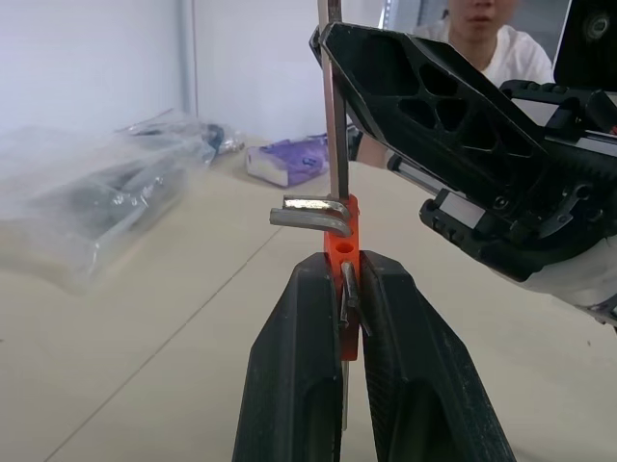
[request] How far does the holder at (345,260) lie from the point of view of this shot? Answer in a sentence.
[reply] The holder at (345,260) has a depth from the camera of 3.6 inches.
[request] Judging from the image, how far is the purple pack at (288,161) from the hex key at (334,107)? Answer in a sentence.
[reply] distance from the purple pack at (288,161) to the hex key at (334,107) is roughly 19.6 inches
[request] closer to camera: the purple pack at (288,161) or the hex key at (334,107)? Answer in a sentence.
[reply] Measured from the camera, the closer of the purple pack at (288,161) and the hex key at (334,107) is the hex key.
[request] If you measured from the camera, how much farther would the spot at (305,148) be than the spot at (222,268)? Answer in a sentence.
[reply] From the camera, the spot at (305,148) is more distant than the spot at (222,268) by 8.4 inches.
